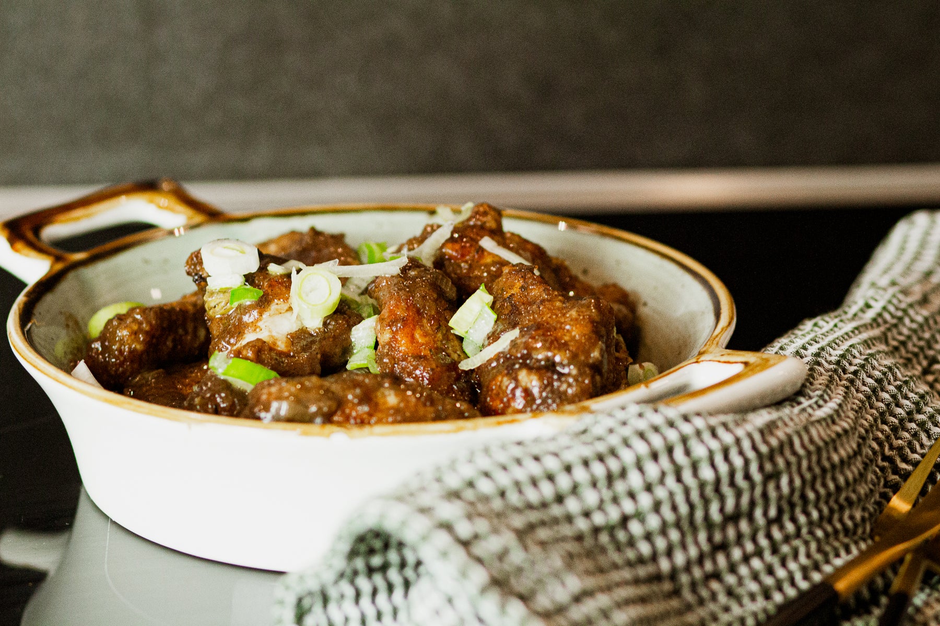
Q1. please estimate depth for the white onion sliver @ x=368, y=268
Answer in mm. Tell me briefly.
A1. It's about 331 mm away.

Q2. What is the depth value of the ceramic dish interior @ x=587, y=246? Answer in mm. Tell me briefly.
A2. Somewhere near 394 mm.

Q3. What's the camera's distance to the sliced green onion @ x=239, y=371? Answer in mm. Tell me briefly.
A3. It's about 298 mm away.

